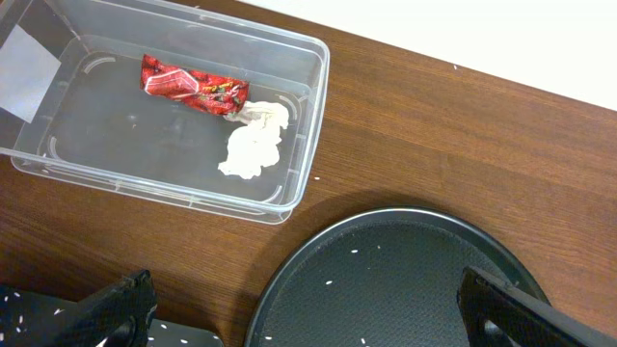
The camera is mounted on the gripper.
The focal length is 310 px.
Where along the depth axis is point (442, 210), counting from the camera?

Close to 0.403 m.

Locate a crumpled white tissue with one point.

(253, 146)

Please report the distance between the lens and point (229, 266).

The depth is 0.352 m.

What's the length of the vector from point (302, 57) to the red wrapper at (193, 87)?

Straight line: 0.139 m.

